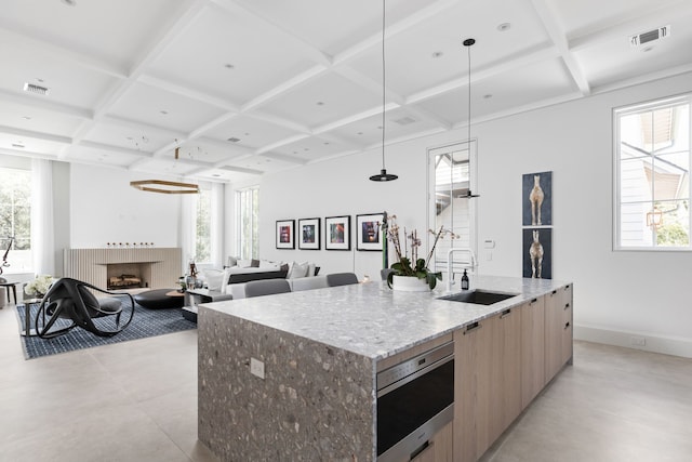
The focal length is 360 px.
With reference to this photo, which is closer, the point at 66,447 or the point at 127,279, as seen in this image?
the point at 66,447

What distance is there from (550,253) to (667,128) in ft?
6.19

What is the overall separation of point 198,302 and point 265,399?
4397 mm

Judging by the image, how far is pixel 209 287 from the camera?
18.1 feet

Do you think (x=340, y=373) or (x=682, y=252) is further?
(x=682, y=252)

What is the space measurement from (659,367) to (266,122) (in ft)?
18.6

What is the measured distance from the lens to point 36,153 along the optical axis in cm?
739

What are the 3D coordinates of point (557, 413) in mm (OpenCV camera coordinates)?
(1501, 1297, 2584)

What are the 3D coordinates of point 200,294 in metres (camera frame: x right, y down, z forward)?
(-2.14, 0.94, 5.35)

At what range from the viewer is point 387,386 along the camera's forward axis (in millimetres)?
1284

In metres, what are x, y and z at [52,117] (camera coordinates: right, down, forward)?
(-4.38, -1.69, 5.43)

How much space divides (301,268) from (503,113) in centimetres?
422

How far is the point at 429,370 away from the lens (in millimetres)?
1500

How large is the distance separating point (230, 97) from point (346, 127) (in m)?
1.92

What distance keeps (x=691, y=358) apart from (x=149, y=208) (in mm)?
10440

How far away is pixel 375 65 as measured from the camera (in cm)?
389

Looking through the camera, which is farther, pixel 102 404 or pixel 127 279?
pixel 127 279

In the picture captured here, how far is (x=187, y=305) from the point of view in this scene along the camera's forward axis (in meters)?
5.93

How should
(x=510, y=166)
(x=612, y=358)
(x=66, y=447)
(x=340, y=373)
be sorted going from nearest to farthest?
(x=340, y=373) < (x=66, y=447) < (x=612, y=358) < (x=510, y=166)

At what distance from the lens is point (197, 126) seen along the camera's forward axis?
5.86m

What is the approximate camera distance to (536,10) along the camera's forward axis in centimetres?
289

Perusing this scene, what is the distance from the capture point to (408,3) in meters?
2.91

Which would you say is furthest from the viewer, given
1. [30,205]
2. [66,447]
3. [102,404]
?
[30,205]
